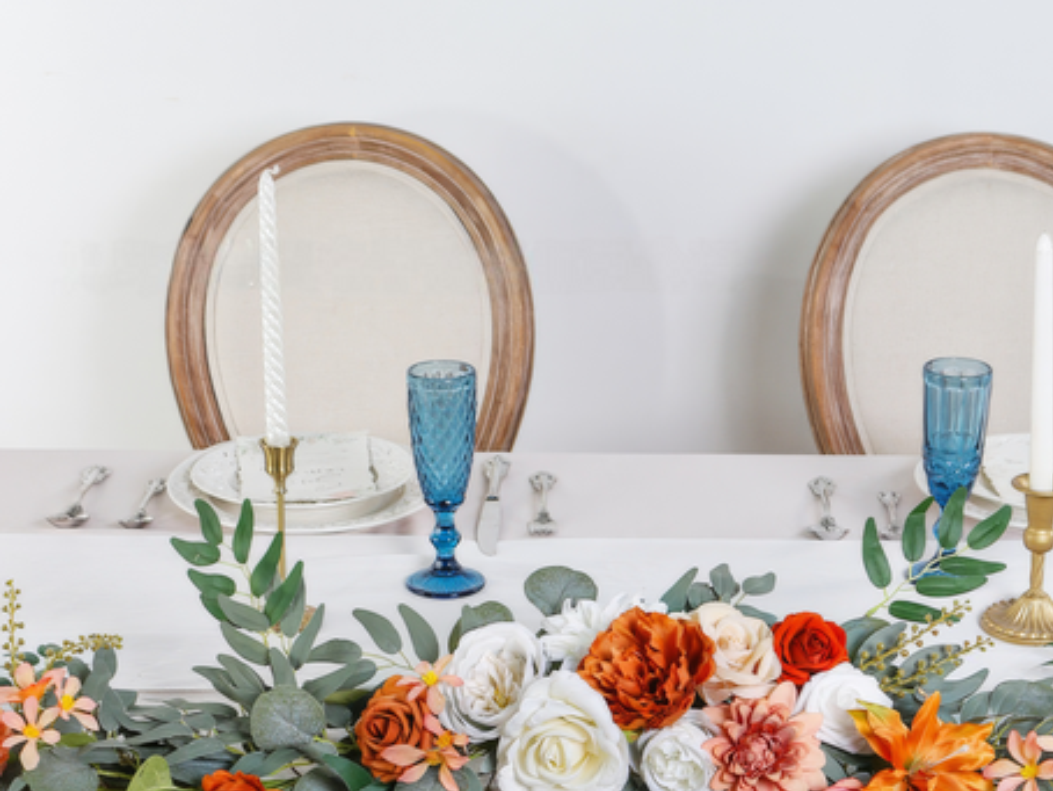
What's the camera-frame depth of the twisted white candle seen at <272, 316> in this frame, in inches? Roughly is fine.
71 inches
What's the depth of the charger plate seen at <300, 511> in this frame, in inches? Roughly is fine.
89 inches
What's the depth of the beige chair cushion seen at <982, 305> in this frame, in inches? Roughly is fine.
113 inches
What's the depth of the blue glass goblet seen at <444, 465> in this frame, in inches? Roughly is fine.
83 inches
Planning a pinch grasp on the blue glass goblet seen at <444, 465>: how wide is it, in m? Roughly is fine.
0.05 meters
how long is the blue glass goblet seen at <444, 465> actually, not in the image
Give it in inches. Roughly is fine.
9 inches
